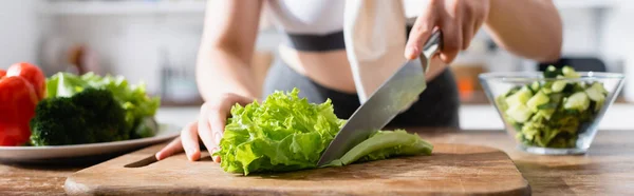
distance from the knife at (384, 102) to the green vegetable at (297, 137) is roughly 17 centimetres
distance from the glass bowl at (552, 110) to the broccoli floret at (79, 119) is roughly 63 centimetres
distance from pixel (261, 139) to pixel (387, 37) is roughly 53 centimetres
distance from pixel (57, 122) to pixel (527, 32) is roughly 75 centimetres
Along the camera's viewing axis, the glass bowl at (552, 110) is 137 centimetres out.
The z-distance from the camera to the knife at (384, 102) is 131 centimetres.
